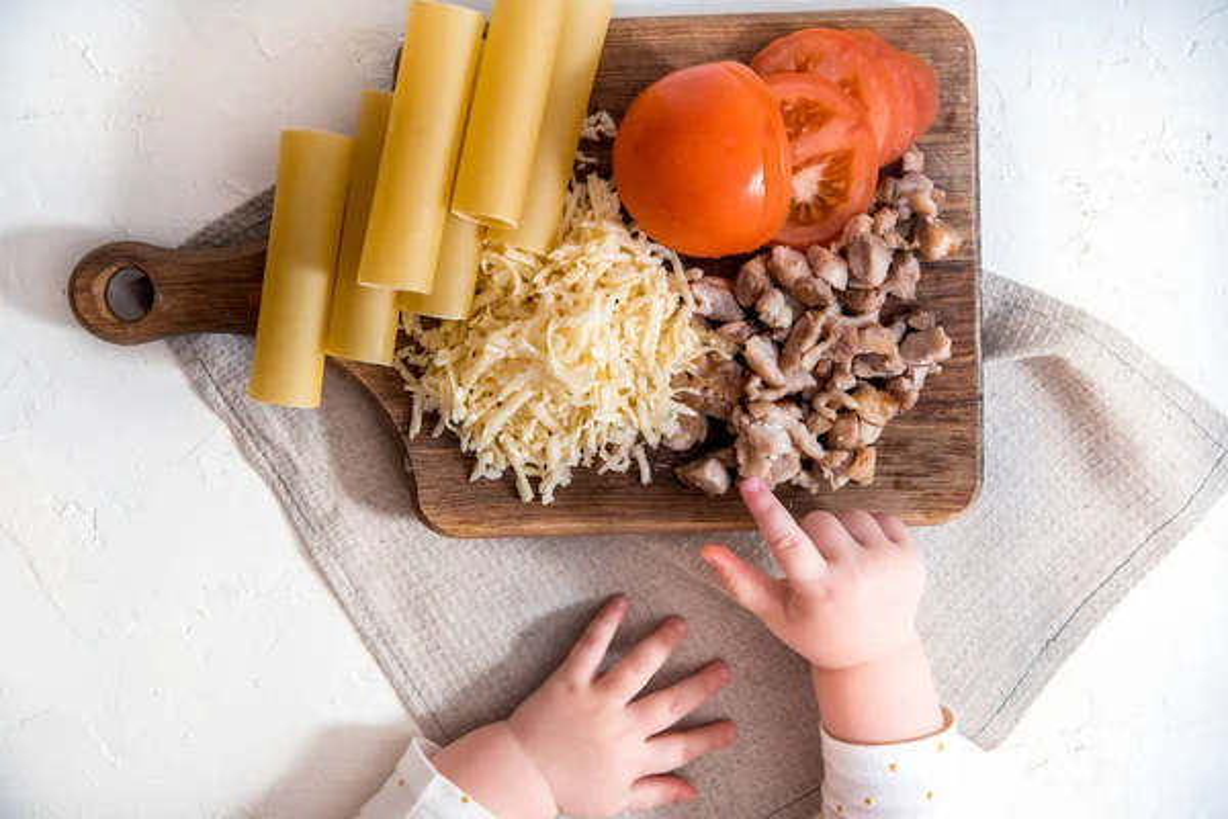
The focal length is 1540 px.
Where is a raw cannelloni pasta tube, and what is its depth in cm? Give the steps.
Location: (299, 267)
Endpoints: (283, 406), (318, 132)
Span in pixels = √((318 - 283)² + (406 - 132)²) = 276 px
Physical span ≈ 10.2 cm
Depth = focal length × physical span / span in pixels = 1540 × 10.2 / 276 = 56.9 cm
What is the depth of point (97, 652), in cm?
62.5
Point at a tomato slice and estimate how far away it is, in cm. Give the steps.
Location: (823, 158)
Endpoints: (817, 76), (829, 240)
Span in pixels = √((829 - 817)² + (240 - 76)²) = 164 px
Physical span ≈ 5.9 cm
Depth = focal length × physical span / span in pixels = 1540 × 5.9 / 164 = 55.4 cm
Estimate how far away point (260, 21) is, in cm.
61.1
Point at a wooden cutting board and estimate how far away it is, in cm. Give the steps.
Location: (621, 500)
Endpoints: (86, 328), (977, 279)
Span in pixels = √((977 - 86)² + (328 - 279)²) = 892 px
Physical span ≈ 33.9 cm
Depth = focal length × physical span / span in pixels = 1540 × 33.9 / 892 = 58.5 cm
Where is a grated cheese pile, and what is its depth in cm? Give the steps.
Location: (561, 353)
Endpoints: (463, 447), (668, 250)
Span in pixels = √((668 - 463)² + (447 - 250)²) = 284 px
Physical span ≈ 10.4 cm
Depth = focal length × physical span / span in pixels = 1540 × 10.4 / 284 = 56.4 cm
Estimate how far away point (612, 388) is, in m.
0.556
